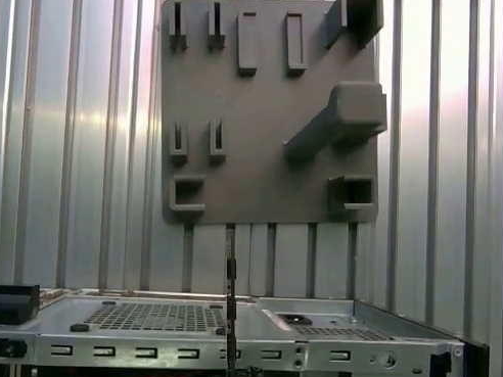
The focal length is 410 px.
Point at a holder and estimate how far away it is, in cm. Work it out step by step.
Position in the image: (267, 129)
Opposite edges: (272, 0), (275, 222)
Span in the image = sqrt((275 - 272)^2 + (222 - 0)^2) = 222 px
Physical span ≈ 21.6 cm
Depth = focal length * physical span / span in the image = 410 * 21.6 / 222 = 39.9 cm
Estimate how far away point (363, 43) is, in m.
0.387
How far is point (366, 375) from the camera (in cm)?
22.0
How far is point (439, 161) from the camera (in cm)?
39.9
